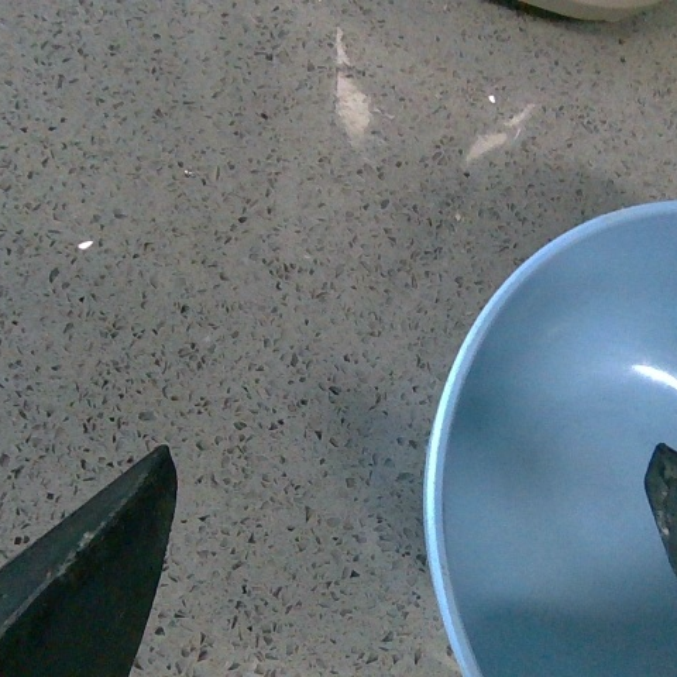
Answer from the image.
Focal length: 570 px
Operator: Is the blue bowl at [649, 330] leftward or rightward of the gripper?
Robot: Right
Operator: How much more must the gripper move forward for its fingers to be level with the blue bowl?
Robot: 6.3 centimetres
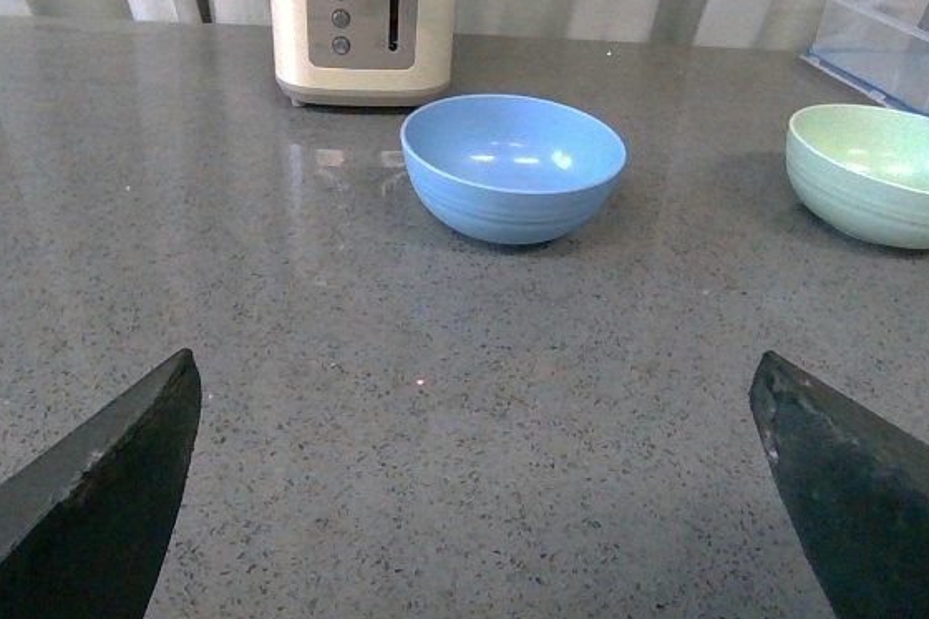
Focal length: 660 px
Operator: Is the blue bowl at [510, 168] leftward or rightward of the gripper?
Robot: Right
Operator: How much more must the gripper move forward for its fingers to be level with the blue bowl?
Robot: 34.6 centimetres
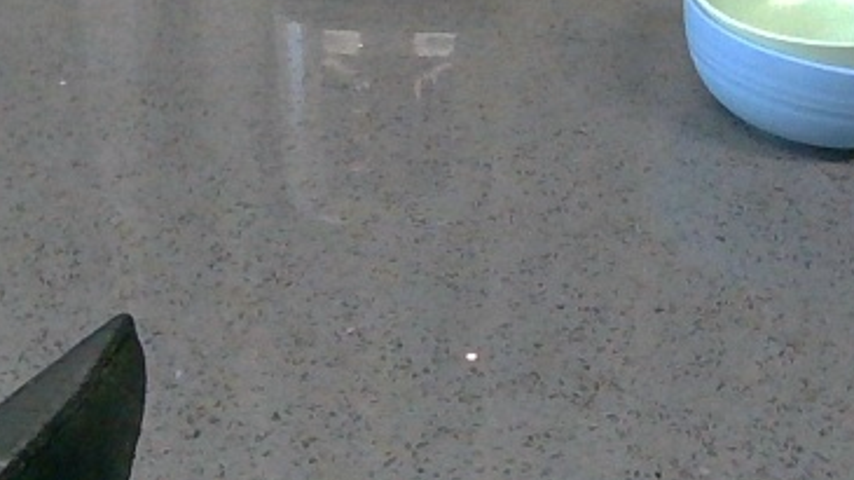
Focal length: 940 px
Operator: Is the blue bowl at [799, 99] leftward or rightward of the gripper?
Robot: Right
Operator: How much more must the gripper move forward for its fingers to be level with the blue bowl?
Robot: 26.4 centimetres
